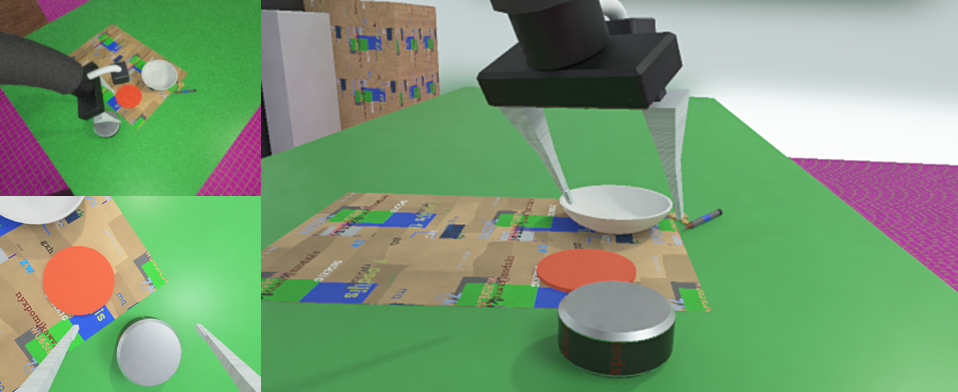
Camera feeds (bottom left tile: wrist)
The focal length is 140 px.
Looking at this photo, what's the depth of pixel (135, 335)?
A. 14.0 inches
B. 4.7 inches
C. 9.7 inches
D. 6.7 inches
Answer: D. 6.7 inches
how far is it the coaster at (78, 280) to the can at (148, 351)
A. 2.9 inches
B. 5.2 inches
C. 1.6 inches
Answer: B. 5.2 inches
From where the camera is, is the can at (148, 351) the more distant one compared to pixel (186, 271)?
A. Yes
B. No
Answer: B. No
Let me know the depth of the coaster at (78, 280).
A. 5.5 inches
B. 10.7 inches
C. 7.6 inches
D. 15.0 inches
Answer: C. 7.6 inches
